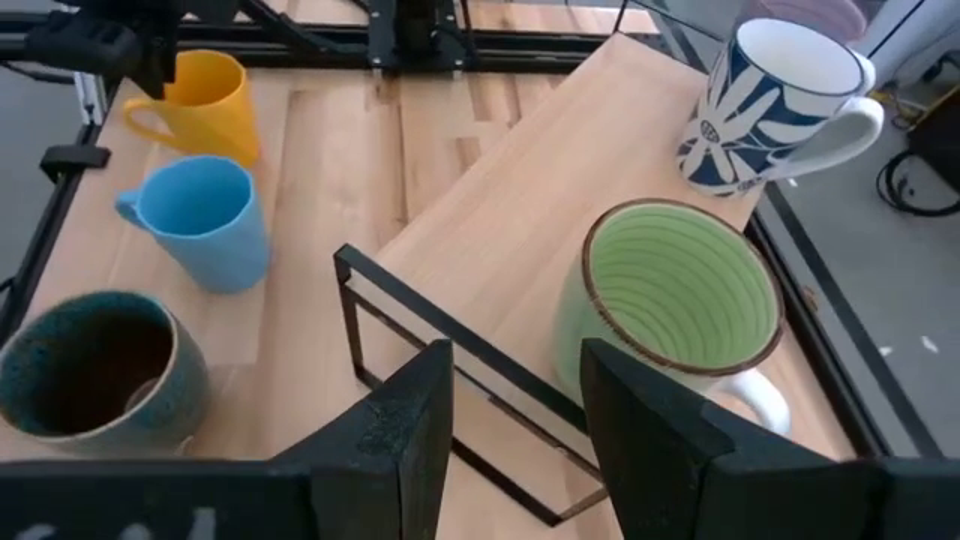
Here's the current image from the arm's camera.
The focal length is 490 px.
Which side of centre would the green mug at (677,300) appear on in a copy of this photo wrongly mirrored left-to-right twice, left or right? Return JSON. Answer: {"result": "right"}
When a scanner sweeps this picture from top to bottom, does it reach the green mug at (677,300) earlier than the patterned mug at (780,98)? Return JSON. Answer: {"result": "no"}
